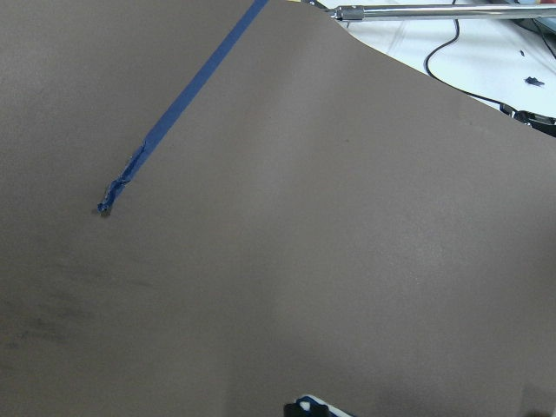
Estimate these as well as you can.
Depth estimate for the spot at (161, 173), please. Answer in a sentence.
It's 10.3 in away.
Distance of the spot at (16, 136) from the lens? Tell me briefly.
9.9 in.
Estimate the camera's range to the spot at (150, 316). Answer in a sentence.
The spot at (150, 316) sits about 8.7 in away.
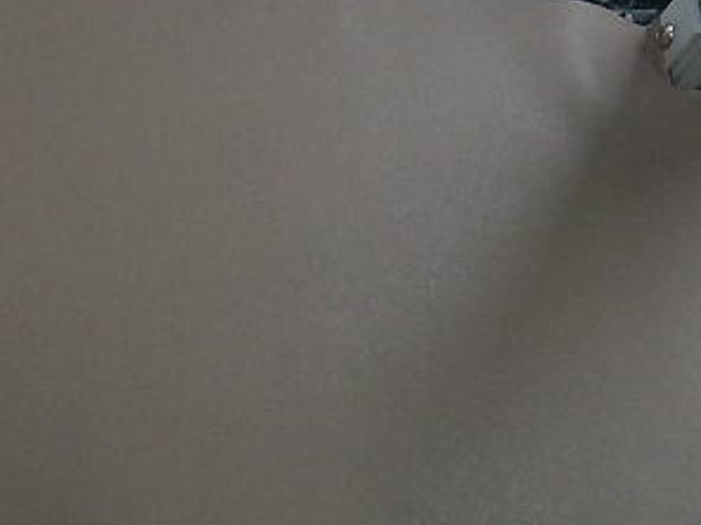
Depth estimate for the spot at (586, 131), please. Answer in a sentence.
It's 15.9 in away.
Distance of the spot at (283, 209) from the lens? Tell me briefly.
13.6 in.
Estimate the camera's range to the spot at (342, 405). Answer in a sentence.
The spot at (342, 405) sits about 12.4 in away.
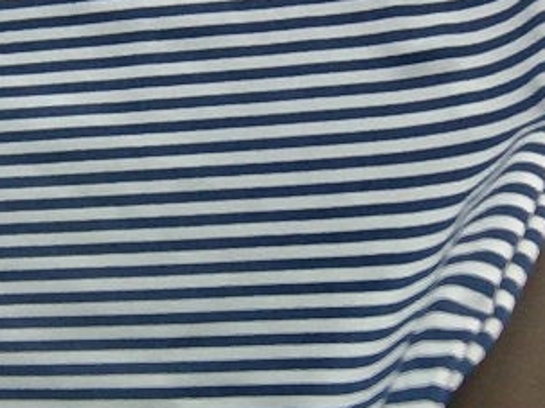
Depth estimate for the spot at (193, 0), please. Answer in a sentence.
It's 9.3 in away.
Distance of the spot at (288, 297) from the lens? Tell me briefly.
8.7 in.
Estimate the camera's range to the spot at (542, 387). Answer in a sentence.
The spot at (542, 387) sits about 8.3 in away.
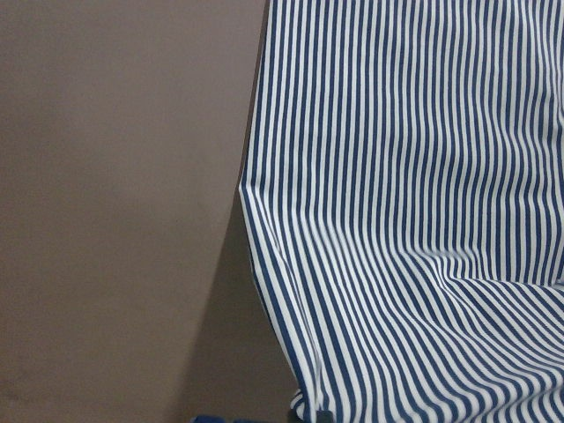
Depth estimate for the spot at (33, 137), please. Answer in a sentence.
It's 9.8 in away.
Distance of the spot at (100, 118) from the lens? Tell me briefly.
10.1 in.
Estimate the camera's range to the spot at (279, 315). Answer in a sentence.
The spot at (279, 315) sits about 7.8 in away.
